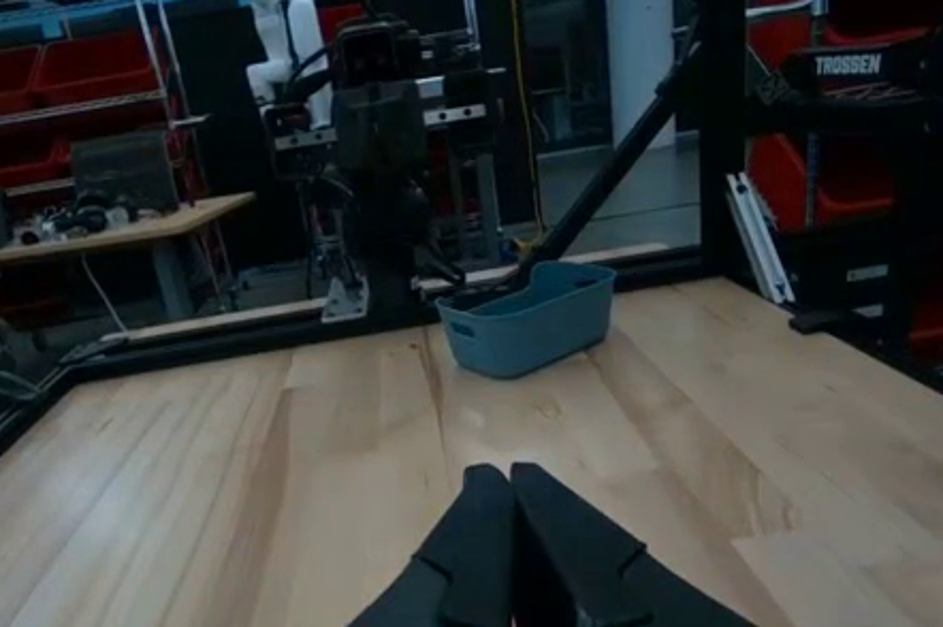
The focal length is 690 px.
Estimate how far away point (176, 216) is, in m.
2.671
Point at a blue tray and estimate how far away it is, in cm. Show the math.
Pixel: (536, 325)
Endpoints: (451, 348), (613, 289)
Span in the image = sqrt((613 - 451)^2 + (348 - 289)^2) = 172 px
Actual span ≈ 15.6 cm
Depth = focal length * actual span / span in the image = 690 * 15.6 / 172 = 62.6 cm
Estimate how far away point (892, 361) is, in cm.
51.3
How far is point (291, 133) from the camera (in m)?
0.584
